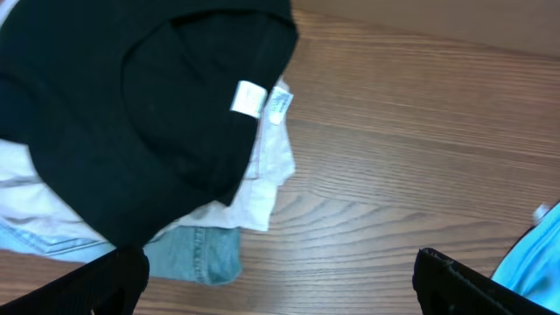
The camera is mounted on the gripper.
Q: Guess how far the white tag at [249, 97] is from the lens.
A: 23.2 centimetres
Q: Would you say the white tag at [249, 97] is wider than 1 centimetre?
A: yes
